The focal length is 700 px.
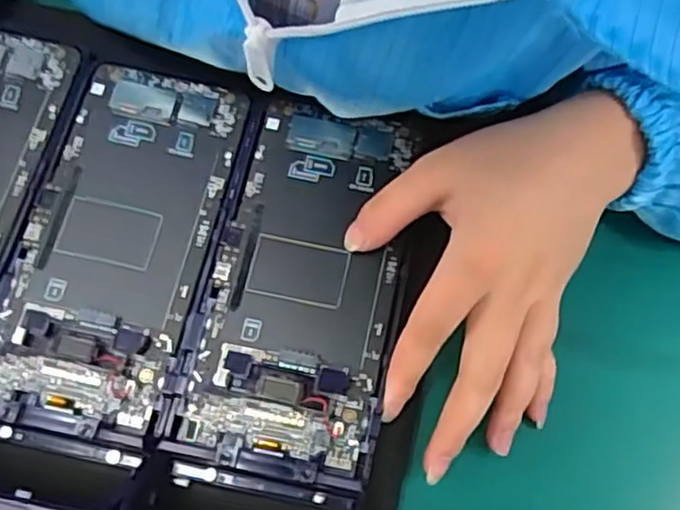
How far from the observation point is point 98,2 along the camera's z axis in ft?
1.00

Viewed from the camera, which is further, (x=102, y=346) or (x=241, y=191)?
(x=241, y=191)

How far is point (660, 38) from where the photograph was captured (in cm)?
18.7

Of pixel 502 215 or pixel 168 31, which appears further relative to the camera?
pixel 168 31

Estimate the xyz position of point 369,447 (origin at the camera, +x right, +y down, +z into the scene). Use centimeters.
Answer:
(1.2, 7.5, 26.7)

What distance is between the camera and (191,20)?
0.28 m

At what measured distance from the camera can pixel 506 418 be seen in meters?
0.28

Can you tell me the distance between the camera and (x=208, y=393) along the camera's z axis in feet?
0.90

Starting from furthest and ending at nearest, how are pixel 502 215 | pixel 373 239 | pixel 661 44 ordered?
pixel 373 239 > pixel 502 215 > pixel 661 44

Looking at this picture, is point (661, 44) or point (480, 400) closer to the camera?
point (661, 44)

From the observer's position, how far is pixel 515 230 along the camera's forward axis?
0.26 metres

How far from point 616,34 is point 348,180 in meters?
0.14

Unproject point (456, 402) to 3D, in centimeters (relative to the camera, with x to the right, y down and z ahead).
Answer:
(4.6, 5.8, 26.8)

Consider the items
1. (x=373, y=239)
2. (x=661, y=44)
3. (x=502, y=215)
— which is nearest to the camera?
(x=661, y=44)

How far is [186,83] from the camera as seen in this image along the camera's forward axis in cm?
32.3

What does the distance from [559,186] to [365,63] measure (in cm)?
8.6

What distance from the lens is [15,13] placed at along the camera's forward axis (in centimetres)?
34.8

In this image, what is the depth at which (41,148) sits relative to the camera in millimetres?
312

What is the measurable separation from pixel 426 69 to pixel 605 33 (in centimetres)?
8.0

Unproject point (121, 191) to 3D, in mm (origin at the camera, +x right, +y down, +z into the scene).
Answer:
(-93, -27, 303)

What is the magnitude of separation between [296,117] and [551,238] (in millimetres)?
125

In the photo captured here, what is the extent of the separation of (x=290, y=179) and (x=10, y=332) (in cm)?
13.0
